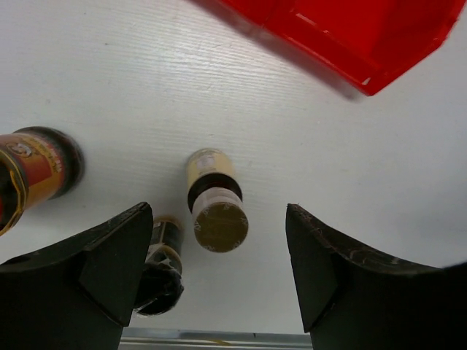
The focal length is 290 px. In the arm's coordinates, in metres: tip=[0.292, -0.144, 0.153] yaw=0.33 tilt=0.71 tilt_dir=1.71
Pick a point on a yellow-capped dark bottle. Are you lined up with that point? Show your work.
Yellow-capped dark bottle: pixel (217, 208)
Where the gripper would land if lowered straight down: (217, 209)
Gap right in the picture: about 0.000 m
Gap up in the picture: about 0.003 m
Picture right, in the arm's axes = (cos(yaw), sin(yaw)) = (cos(0.33), sin(0.33)) = (0.946, 0.324)
Picture up, in the arm's axes = (-sin(yaw), cos(yaw)) = (-0.324, 0.946)
Move = gap right * picture right + gap up * picture up = 0.000 * (0.946, 0.324) + 0.003 * (-0.324, 0.946) = (-0.001, 0.003) m
New position = tip + move = (0.292, -0.144) + (-0.001, 0.003) = (0.291, -0.141) m
Length of the move = sqrt((-0.001)^2 + 0.003^2) = 0.003 m
Lined up (within 0.02 m)? 0.003 < 0.02, so yes
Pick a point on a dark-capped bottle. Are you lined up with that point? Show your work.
Dark-capped bottle: pixel (162, 262)
Where the gripper would land if lowered straight down: (217, 209)
Gap right in the picture: about -0.034 m
Gap up in the picture: about -0.053 m
Picture right, in the arm's axes = (cos(yaw), sin(yaw)) = (cos(0.33), sin(0.33)) = (0.946, 0.324)
Picture up, in the arm's axes = (-sin(yaw), cos(yaw)) = (-0.324, 0.946)
Move = gap right * picture right + gap up * picture up = -0.034 * (0.946, 0.324) + (-0.053) * (-0.324, 0.946) = (-0.015, -0.061) m
New position = tip + move = (0.292, -0.144) + (-0.015, -0.061) = (0.277, -0.205) m
Length of the move = sqrt((-0.015)^2 + (-0.061)^2) = 0.063 m
Lined up (within 0.02 m)? 0.063 >= 0.02, so no
